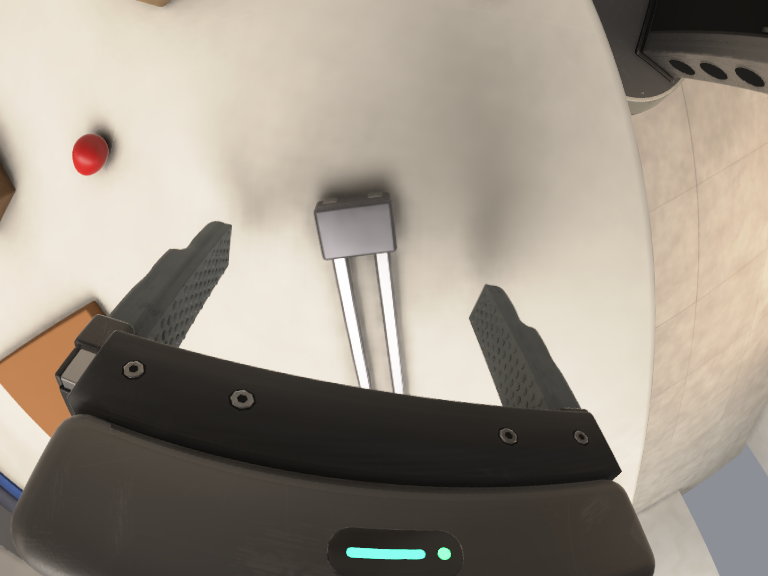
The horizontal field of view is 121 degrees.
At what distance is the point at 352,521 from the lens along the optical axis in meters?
0.043

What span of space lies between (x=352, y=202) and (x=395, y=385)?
11.5cm

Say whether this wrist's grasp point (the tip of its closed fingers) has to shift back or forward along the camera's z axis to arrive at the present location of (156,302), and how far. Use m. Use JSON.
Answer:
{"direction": "back", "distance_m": 0.068}

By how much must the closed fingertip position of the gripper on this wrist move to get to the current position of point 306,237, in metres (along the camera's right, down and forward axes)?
(-0.026, -0.018, 0.017)

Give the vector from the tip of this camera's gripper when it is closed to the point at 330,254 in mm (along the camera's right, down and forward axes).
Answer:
(-13, -9, 7)

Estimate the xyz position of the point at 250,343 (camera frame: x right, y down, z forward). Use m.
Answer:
(-0.078, 0.032, 0.201)

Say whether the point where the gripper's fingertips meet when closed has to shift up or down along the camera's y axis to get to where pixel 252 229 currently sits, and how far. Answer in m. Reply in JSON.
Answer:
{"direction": "up", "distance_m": 0.022}

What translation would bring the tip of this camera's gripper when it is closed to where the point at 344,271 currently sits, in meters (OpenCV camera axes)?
(-0.008, -0.002, 0.019)

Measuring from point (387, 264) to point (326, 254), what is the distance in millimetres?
30

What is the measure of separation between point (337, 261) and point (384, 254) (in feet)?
0.073

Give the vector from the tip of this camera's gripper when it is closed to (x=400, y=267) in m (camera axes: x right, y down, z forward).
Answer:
(0.019, -0.004, 0.028)

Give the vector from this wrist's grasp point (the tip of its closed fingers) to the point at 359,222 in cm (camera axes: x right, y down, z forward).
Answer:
(0.0, -2.2, 0.0)

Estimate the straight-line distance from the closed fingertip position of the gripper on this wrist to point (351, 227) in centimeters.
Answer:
2.0

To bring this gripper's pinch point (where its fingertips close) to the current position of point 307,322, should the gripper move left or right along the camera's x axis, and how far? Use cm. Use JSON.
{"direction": "left", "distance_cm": 3.1}

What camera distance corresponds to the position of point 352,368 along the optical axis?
21.5cm

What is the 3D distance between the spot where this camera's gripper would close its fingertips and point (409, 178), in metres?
0.049

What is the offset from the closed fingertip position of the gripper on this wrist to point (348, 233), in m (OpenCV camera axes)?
(-0.004, -0.018, 0.002)

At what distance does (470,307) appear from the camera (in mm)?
196

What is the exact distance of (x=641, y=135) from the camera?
0.864 meters

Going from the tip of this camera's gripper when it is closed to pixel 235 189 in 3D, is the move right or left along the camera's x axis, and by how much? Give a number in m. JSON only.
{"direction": "left", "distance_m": 0.058}
